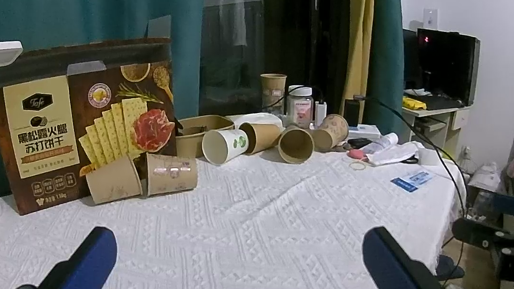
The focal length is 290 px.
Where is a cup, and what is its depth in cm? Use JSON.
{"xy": [224, 144], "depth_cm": 58.4}
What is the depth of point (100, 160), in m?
0.47
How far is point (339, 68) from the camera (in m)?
1.18
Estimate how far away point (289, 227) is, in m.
0.41
